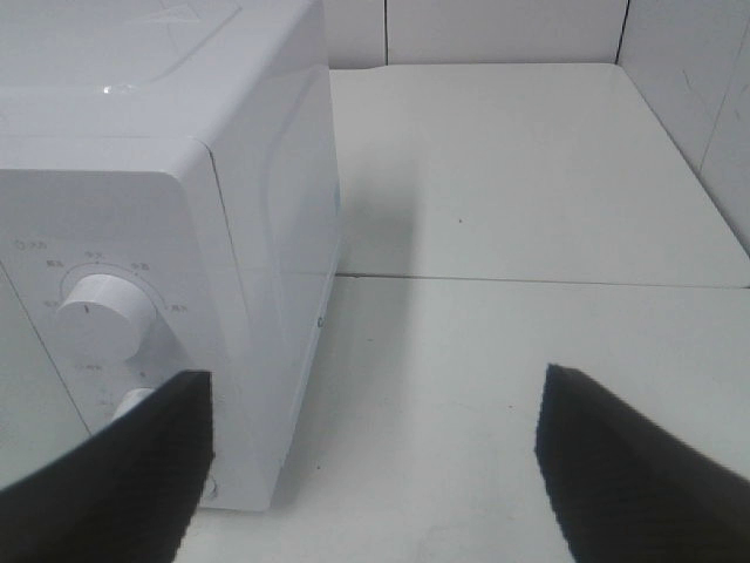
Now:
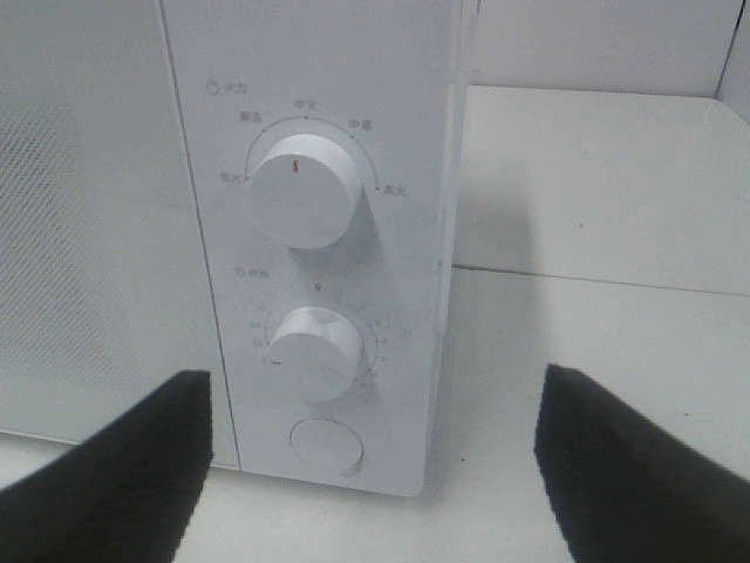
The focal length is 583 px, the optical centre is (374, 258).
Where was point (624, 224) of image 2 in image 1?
[498, 217]
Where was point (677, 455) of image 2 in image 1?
on the gripper
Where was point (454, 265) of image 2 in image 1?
[338, 276]
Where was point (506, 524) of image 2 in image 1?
[346, 520]
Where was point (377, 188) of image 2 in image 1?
[166, 307]
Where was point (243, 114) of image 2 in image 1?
[48, 262]
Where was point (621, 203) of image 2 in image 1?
[501, 194]
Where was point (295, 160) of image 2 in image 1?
[86, 305]
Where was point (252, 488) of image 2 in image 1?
hidden
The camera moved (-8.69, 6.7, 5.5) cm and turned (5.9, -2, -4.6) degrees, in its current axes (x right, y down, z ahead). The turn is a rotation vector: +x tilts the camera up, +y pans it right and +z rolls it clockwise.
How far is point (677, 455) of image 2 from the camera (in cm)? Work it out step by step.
Match in image 1: it moves with the camera, so can't triangulate
Depth by eye ≈ 8.4 cm
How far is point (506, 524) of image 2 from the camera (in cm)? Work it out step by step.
Match in image 1: (346, 520)
Lens distortion: small
With the camera's turn undone = (346, 520) rotated by (-5.9, 2, 4.6) degrees = (341, 593)
Shift in x = 341 - 506 = -165 px
Pixels from centre = 341 - 374 = -33 px
Depth = (focal length × move right - pixels from centre × move ahead) / shift = (583 × (-8.69) - (-33) × 5.5) / (-165) = (-5066.27 - (-181.5)) / (-165) = -4884.77 / (-165) = 29.6 cm
